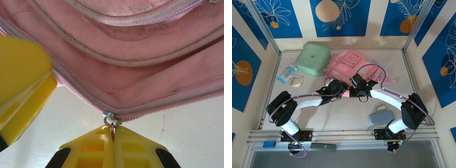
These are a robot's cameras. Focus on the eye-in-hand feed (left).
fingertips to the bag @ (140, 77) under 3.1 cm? no
